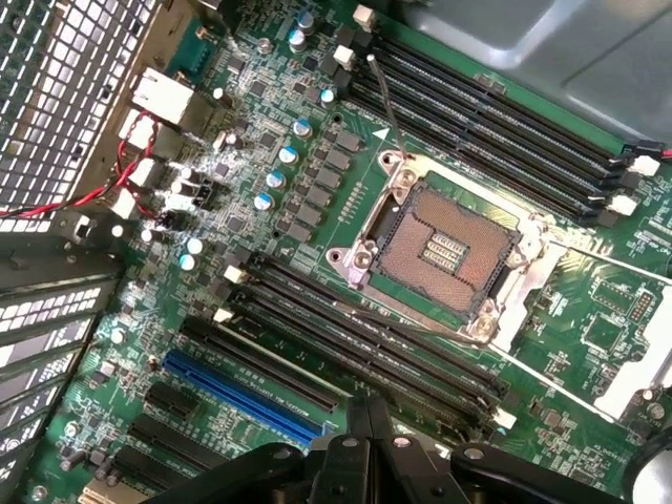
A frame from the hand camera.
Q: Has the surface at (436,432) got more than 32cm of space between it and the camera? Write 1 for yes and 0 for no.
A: 0
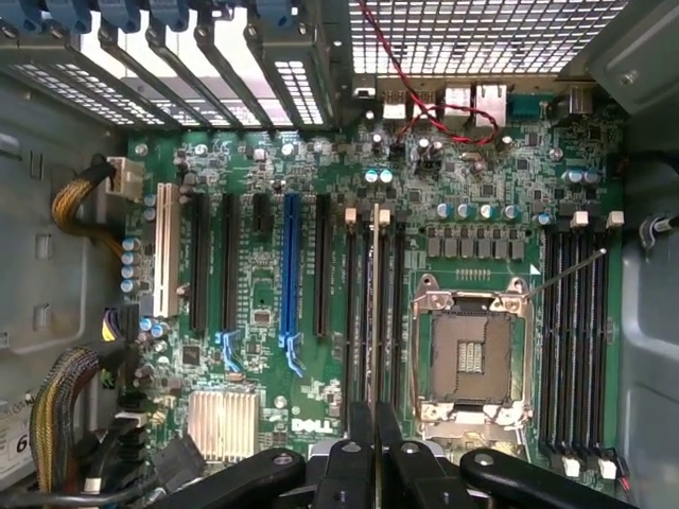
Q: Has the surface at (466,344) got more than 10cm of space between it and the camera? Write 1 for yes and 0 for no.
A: 1
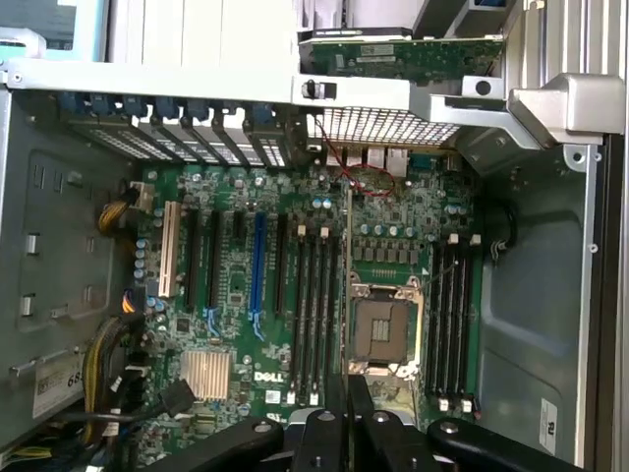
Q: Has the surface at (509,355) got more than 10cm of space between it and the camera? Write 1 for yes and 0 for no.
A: 1
